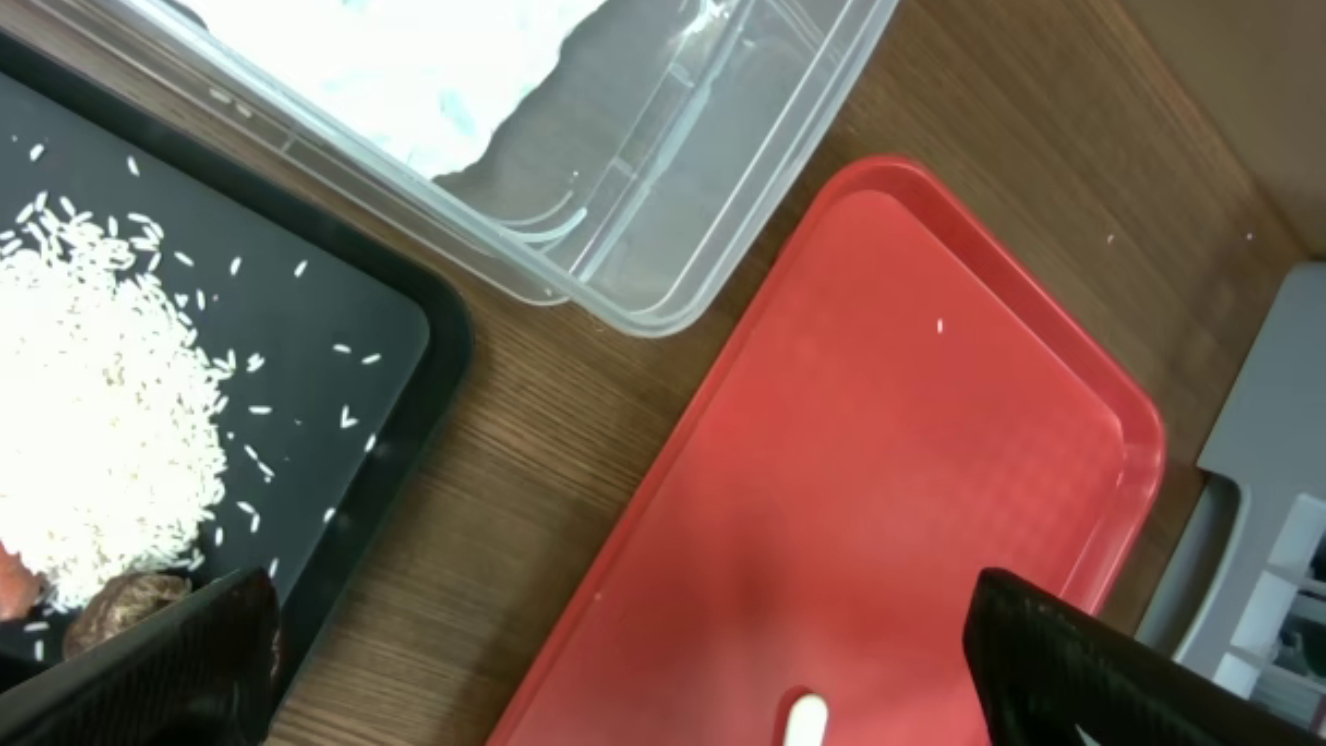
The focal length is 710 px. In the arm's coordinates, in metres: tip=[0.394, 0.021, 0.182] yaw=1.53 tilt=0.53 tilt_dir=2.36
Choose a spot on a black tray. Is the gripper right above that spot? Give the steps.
Black tray: at (369, 302)
Going straight down, the gripper lands at: (447, 409)
Offset right in the image ~ -0.027 m
Offset up in the image ~ 0.040 m
Image right, in the arm's axes = (cos(yaw), sin(yaw)) = (cos(1.53), sin(1.53)) = (0.041, 0.999)
Image up, in the arm's axes = (-sin(yaw), cos(yaw)) = (-0.999, 0.041)
Move = offset right * image right + offset up * image up = -0.027 * (0.041, 0.999) + 0.040 * (-0.999, 0.041) = (-0.041, -0.025) m
New position = tip + move = (0.394, 0.021) + (-0.041, -0.025) = (0.353, -0.004) m
Distance to move = sqrt((-0.041)**2 + (-0.025)**2) = 0.048 m
Lined up (within 0.02 m)? 0.048 >= 0.02, so no
